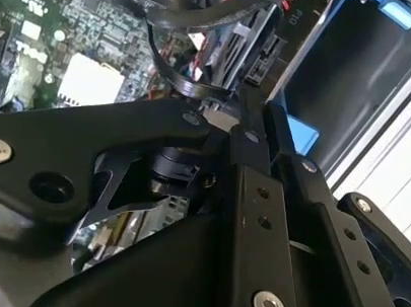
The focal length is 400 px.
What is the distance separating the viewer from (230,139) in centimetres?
12.0

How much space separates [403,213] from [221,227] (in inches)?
14.77

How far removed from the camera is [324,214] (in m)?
0.098

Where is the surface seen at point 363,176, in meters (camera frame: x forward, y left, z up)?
(0.387, -0.156, -0.023)

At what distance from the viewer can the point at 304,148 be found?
8.25 inches

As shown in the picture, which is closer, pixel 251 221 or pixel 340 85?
pixel 251 221

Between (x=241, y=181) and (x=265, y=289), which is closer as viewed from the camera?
(x=265, y=289)

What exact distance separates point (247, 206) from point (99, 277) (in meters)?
0.034

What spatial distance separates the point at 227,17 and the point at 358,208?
99 millimetres

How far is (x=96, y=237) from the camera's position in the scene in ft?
1.392

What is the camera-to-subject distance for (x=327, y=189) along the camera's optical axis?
0.116m

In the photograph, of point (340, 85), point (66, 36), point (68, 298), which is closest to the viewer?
point (68, 298)

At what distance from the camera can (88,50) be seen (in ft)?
1.102

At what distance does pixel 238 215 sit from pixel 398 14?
13.2cm

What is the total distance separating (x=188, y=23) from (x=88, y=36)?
0.185 metres

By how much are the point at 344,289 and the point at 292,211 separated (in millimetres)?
35

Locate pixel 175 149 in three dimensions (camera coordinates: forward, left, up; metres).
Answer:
(0.107, 0.008, 0.001)

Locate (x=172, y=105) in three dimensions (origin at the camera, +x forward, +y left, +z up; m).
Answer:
(0.115, 0.009, 0.014)

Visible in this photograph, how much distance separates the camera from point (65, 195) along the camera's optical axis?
0.076 metres

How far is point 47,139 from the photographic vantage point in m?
0.083

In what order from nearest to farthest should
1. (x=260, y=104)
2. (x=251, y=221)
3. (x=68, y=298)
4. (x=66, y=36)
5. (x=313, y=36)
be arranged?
(x=68, y=298)
(x=251, y=221)
(x=260, y=104)
(x=313, y=36)
(x=66, y=36)

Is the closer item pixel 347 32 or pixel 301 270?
pixel 301 270

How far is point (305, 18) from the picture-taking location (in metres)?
0.180
